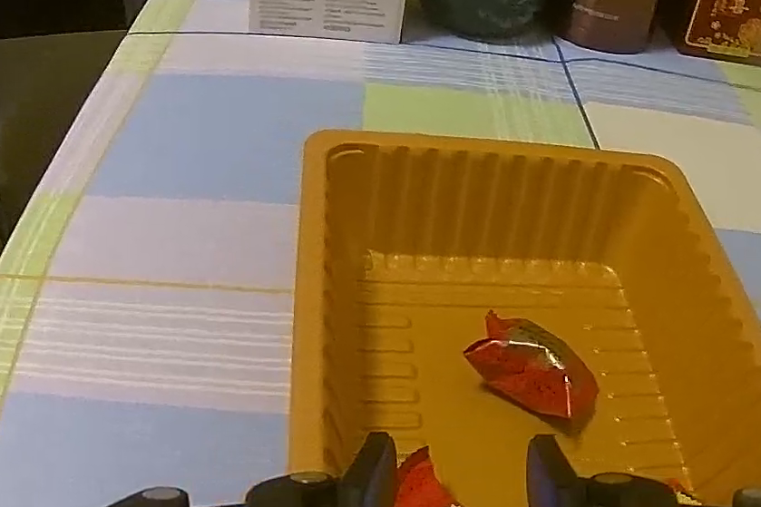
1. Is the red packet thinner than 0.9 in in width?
No.
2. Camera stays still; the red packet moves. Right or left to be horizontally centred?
Left.
